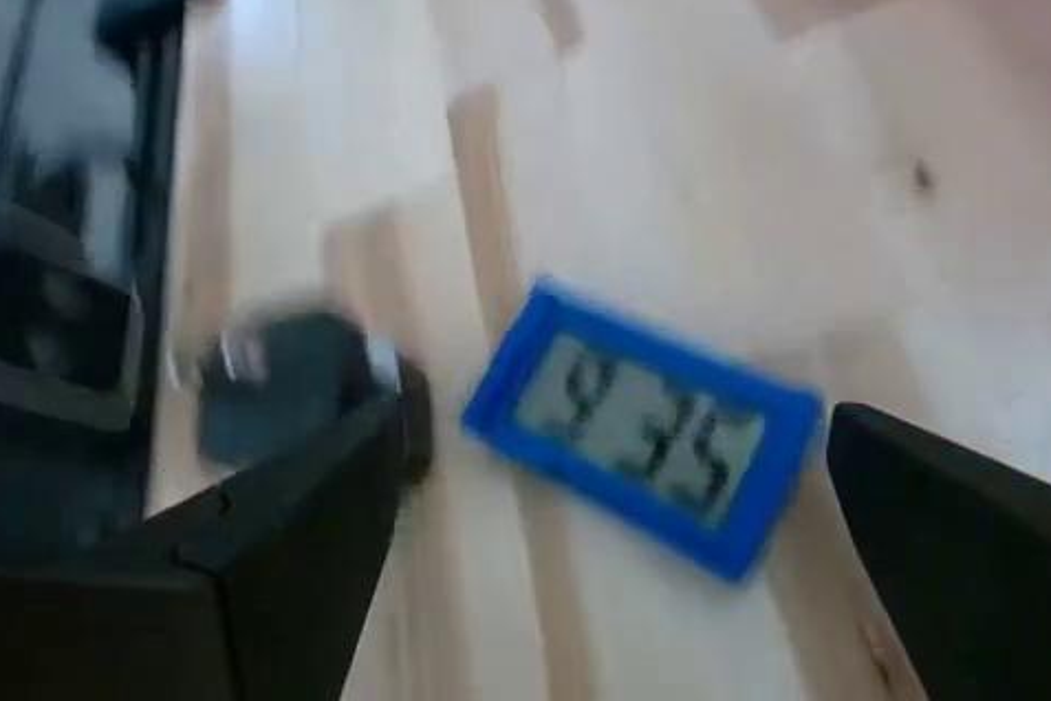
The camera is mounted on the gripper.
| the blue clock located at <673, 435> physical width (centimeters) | 3.4 |
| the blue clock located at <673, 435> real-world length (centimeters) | 6.2 |
